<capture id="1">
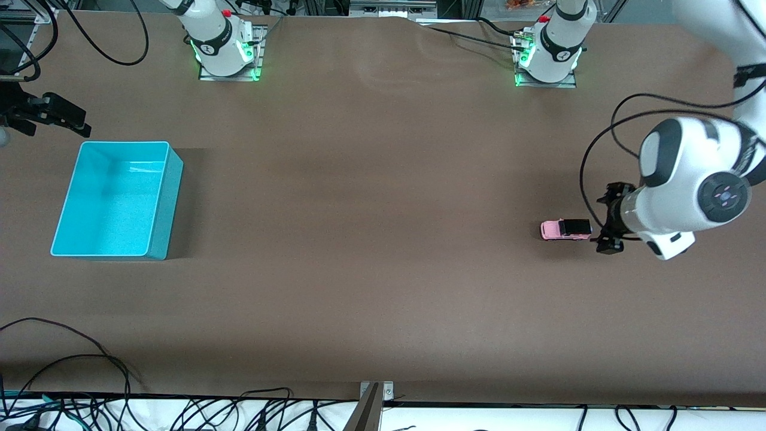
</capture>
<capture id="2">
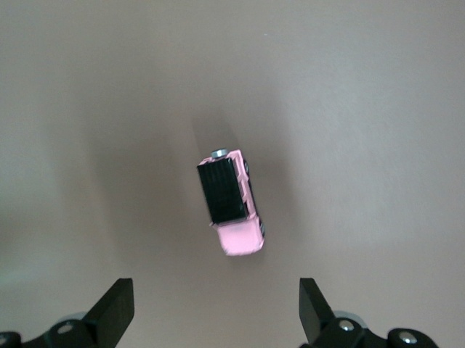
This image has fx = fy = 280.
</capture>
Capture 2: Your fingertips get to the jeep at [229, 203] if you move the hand zero centimetres to the right, three centimetres up and twelve centimetres forward.
